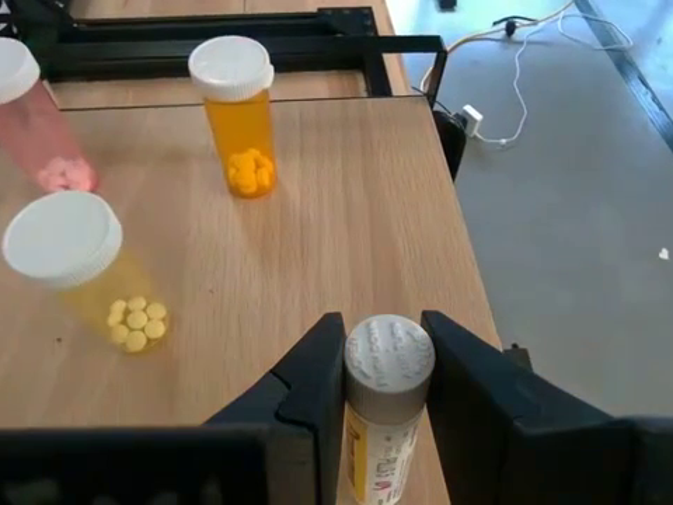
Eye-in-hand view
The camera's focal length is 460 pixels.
What's the z-distance of the yellow bottle at 89,270 from the camera, in cm?
Answer: Relative to the camera, the yellow bottle at 89,270 sits at a depth of 11.1cm.
How much farther from the viewer is the spot at pixel 656,42 than the yellowish vial at 384,400, in cm?
Answer: The depth of the spot at pixel 656,42 minus the depth of the yellowish vial at 384,400 comes out to 186.8cm.
For this image, determine the depth of the pink bottle at 14,114. Give it in cm.
Answer: The range from the camera to the pink bottle at 14,114 is 15.1cm.
Out of the spot at pixel 554,146 and the orange bottle at 240,114, which one is the farther away?
Answer: Between the spot at pixel 554,146 and the orange bottle at 240,114, the more distant from the lens is the spot at pixel 554,146.
What distance is the spot at pixel 51,135 from the camera at, in cm?
Answer: Measured from the camera, the spot at pixel 51,135 is 16.8cm away.
Between the yellow bottle at 89,270 and the pink bottle at 14,114, how far is it, in cm?
Answer: Between the pink bottle at 14,114 and the yellow bottle at 89,270, the distance is 8.0cm.
Depth estimate for the spot at pixel 504,34, please. Give it in cm.
Answer: The scene depth at the spot at pixel 504,34 is 192.9cm.
